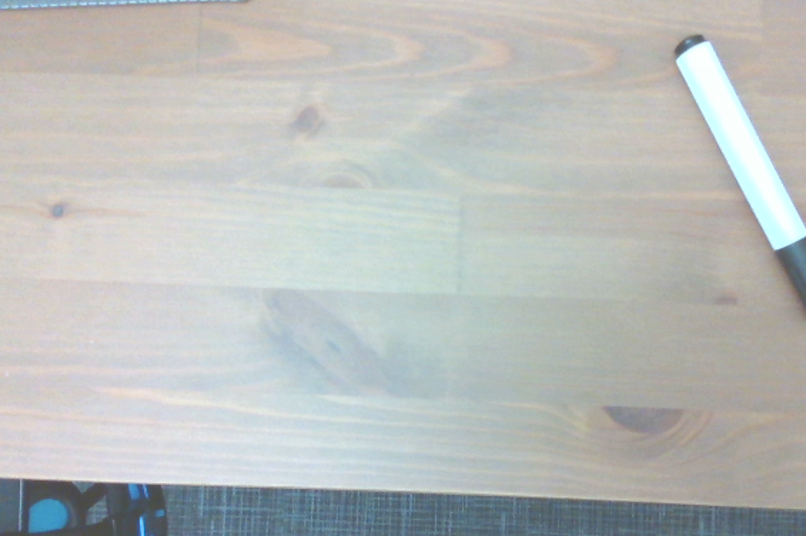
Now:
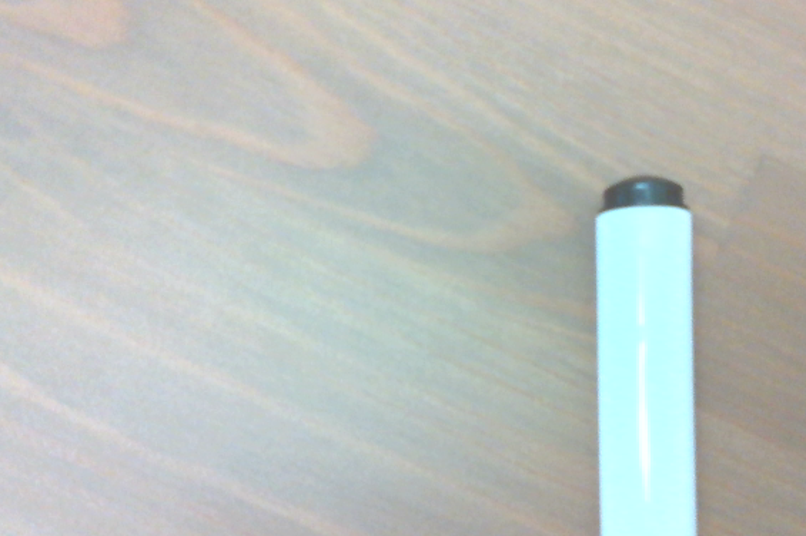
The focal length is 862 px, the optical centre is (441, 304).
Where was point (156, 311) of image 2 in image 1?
[567, 147]
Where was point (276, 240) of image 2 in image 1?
[597, 104]
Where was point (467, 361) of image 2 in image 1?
[686, 117]
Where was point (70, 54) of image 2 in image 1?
[496, 71]
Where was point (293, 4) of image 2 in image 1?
[565, 17]
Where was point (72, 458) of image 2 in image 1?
[562, 209]
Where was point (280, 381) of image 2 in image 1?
[621, 153]
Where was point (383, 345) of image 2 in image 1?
[653, 124]
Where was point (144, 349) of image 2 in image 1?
[569, 162]
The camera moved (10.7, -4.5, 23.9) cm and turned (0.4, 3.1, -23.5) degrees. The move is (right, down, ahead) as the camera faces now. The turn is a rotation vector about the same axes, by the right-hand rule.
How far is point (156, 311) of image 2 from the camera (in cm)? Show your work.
Same point in image 1: (567, 147)
Lens distortion: small
Corrected for the turn = (567, 147) rotated by (-0.4, -3.1, 23.5) degrees = (571, 208)
Shift in x = 571 - 156 = 415 px
Pixels from centre = 571 - 441 = 130 px
Depth = (focal length * move right - pixels from centre * move ahead) / shift = (862 * 10.7 - 130 * 23.9) / 415 = (9223.4 - 3107) / 415 = 6116.4 / 415 = 14.7 cm
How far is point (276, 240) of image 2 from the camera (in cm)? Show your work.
Same point in image 1: (597, 104)
Lens distortion: small
Corrected for the turn = (597, 104) rotated by (-0.4, -3.1, 23.5) degrees = (615, 181)
Shift in x = 615 - 276 = 339 px
Pixels from centre = 615 - 441 = 174 px
Depth = (focal length * move right - pixels from centre * move ahead) / shift = (862 * 10.7 - 174 * 23.9) / 339 = (9223.4 - 4158.6) / 339 = 5064.8 / 339 = 14.9 cm
